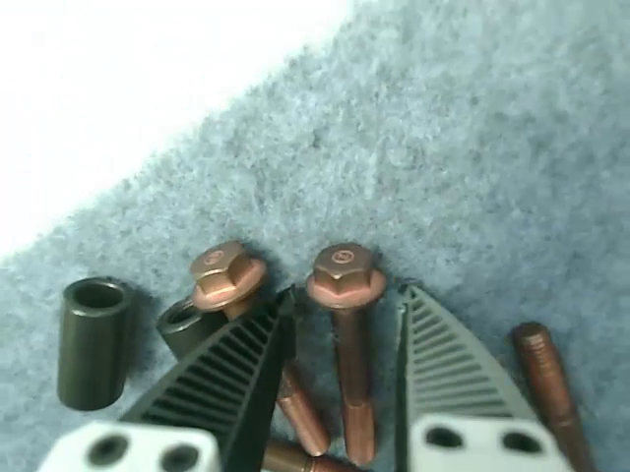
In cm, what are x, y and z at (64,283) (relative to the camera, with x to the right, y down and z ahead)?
(-7.2, 1.4, 12.9)

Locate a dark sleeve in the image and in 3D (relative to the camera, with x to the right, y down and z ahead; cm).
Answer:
[180, 325], at (-3.4, 2.3, 11.4)

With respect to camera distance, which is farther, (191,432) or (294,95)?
(294,95)

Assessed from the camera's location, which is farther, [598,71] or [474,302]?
[474,302]

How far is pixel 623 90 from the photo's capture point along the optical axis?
0.335 ft

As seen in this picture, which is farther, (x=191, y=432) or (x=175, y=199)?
(x=175, y=199)

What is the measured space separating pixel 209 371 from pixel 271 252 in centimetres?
3.7

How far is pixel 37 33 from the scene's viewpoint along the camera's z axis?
10.5 centimetres

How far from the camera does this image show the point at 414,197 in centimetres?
11.4

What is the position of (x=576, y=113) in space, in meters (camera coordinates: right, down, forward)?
(0.061, -0.029, 0.105)

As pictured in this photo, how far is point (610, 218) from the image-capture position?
4.44 inches

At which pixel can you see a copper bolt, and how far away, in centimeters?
(351, 363), 12.4 centimeters

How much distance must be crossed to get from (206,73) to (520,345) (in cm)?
10.9

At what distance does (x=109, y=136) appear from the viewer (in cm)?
11.3

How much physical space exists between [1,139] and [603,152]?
0.15 m

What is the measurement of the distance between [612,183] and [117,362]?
0.14m

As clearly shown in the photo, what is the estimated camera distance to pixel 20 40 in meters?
0.11

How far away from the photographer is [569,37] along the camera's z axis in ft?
0.33

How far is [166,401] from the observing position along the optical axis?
8.7cm
